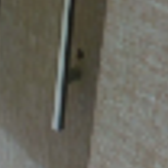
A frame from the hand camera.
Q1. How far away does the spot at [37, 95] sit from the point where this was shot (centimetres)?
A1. About 42.7 centimetres.

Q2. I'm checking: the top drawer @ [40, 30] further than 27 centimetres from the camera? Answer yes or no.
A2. Yes

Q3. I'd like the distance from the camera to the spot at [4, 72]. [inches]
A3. Estimated at 17.5 inches.

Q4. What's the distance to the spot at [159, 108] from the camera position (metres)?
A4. Close to 0.188 metres.

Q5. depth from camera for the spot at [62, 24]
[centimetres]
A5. Its depth is about 37.0 centimetres.

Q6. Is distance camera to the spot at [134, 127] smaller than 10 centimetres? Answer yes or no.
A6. No

